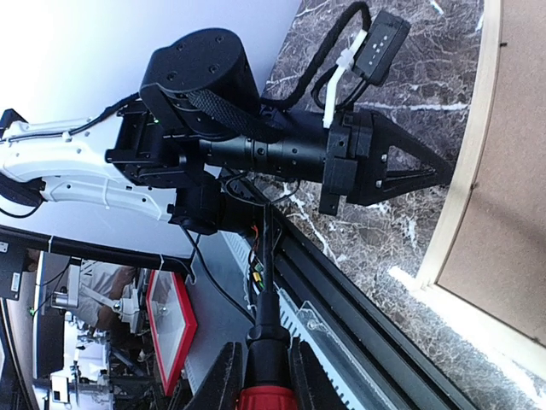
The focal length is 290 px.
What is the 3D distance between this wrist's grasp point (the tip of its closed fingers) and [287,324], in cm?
29.0

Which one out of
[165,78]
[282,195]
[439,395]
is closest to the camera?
[165,78]

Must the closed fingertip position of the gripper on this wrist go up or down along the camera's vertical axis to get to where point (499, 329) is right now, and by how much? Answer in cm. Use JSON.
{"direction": "down", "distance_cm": 3.4}

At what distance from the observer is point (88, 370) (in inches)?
97.61

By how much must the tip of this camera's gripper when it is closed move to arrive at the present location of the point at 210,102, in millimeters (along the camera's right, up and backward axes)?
(-32, 111, -66)

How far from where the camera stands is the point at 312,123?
0.675 ft

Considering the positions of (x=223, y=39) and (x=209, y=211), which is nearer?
(x=223, y=39)

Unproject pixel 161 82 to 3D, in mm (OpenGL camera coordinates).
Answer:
(-61, 73, -156)

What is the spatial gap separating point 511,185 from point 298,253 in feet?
0.90

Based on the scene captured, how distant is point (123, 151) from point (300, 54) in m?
0.39

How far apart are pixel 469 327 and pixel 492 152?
0.13 meters

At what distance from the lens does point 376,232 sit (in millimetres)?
284

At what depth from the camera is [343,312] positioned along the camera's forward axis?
0.30 m

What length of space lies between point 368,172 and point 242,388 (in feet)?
0.56

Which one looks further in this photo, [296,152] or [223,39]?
[296,152]

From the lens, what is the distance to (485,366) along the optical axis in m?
0.16

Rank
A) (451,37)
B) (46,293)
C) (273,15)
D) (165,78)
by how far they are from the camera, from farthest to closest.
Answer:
(46,293) → (273,15) → (451,37) → (165,78)

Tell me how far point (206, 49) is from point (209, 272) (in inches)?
20.58

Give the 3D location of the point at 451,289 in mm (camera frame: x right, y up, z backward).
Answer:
(142, -64, -186)

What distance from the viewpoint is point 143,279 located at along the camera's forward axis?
1126mm

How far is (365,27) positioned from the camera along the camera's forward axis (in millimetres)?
162

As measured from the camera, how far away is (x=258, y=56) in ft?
1.91

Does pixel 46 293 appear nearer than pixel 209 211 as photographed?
No

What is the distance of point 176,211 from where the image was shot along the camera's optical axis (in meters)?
0.39

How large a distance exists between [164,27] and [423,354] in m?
0.65

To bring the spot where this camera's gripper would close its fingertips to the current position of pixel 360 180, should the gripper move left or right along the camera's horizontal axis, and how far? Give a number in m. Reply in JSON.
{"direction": "right", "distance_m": 0.069}

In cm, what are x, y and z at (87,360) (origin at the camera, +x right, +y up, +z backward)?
(-200.7, -175.2, -255.9)
